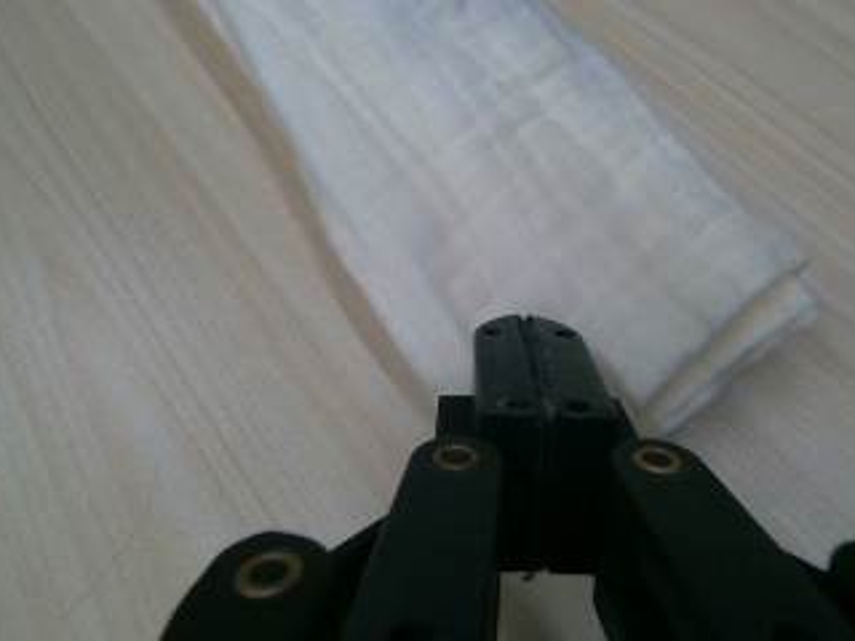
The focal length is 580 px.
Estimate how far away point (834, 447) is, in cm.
11.1
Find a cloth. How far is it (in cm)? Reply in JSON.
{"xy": [514, 193], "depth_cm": 11.9}
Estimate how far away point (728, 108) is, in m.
0.141
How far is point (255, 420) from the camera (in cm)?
12.0
